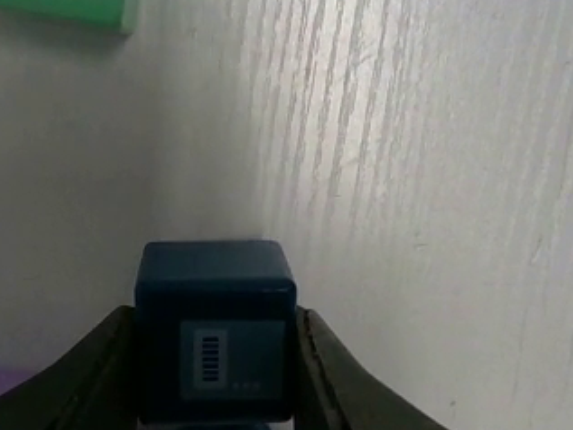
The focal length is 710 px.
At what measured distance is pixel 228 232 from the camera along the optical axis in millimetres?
168

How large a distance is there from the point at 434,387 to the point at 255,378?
6.9 centimetres

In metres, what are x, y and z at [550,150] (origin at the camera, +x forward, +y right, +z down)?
(0.173, 0.063, -0.015)

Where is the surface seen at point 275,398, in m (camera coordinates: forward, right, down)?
(0.133, -0.002, 0.035)

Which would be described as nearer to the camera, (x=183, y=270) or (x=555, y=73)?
(x=183, y=270)

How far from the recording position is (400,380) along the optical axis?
7.15 inches

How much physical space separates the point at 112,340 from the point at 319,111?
2.92 inches

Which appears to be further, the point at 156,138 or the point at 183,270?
the point at 156,138

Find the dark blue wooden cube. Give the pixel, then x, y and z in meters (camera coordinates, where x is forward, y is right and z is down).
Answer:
(216, 288), at (0.129, -0.013, 0.013)

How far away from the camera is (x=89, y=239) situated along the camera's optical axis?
164mm

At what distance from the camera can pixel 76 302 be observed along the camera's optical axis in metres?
0.167

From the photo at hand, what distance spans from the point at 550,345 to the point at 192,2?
0.123 meters

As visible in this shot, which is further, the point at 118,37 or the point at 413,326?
the point at 413,326

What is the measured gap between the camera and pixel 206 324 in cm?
13.0

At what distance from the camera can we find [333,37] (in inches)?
6.35

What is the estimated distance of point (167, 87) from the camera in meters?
0.159

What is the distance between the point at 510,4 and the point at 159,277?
10.1cm

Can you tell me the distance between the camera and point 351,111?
165 millimetres
